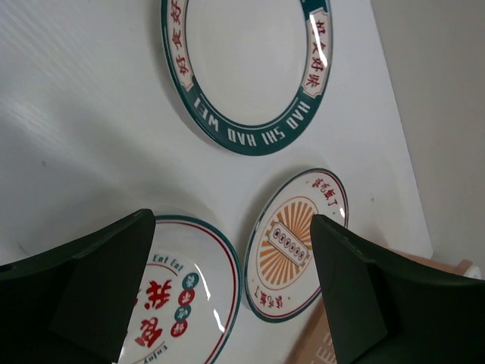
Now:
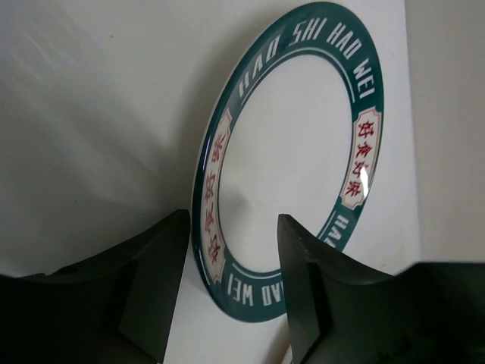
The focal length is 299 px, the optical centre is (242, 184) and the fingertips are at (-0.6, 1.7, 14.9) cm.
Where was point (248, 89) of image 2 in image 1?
out of view
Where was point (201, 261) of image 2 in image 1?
[170, 59]
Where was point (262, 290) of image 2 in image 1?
[228, 130]
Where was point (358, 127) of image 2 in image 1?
[310, 25]
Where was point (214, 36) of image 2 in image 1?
out of view
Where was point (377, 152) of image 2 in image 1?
[331, 49]
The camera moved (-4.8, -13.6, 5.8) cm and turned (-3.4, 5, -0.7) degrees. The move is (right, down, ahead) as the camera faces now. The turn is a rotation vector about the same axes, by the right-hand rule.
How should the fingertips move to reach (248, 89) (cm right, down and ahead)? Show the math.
In image 1: out of view, so can't triangulate
Depth: about 15.1 cm
Right of the camera = (x - centre x) * depth / focal length = (248 - 242) * 15.1 / 299 = 0.3 cm
Down from the camera = (y - centre y) * depth / focal length = (89 - 184) * 15.1 / 299 = -4.8 cm
Offset = (right, down, depth) - fingertips = (0.3, -4.8, 15.1) - (-0.6, 1.7, 14.9) = (0.9, -6.5, 0.2) cm
Between the fingers? no
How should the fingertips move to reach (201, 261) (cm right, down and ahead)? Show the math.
In image 1: (170, 59)
Lens distortion: small
Without the rotation = (170, 59) rotated by (3.4, -5, 0.7) degrees = (141, 33)
Parallax in y = 33 - 261 = -228 px
Pixels from centre = 33 - 184 = -151 px
Depth = (focal length * move down - pixels from centre * move ahead) / parallax = (299 * (-13.6) - (-151) * 5.8) / (-228) = (-4066.4 - (-875.8)) / (-228) = -3190.6 / (-228) = 14.0 cm
Right of the camera = (x - centre x) * depth / focal length = (201 - 242) * 14.0 / 299 = -1.9 cm
Down from the camera = (y - centre y) * depth / focal length = (261 - 184) * 14.0 / 299 = 3.6 cm
Offset = (right, down, depth) - fingertips = (-1.9, 3.6, 14.0) - (-0.6, 1.7, 14.9) = (-1.3, 1.9, -0.9) cm
Between the fingers? yes
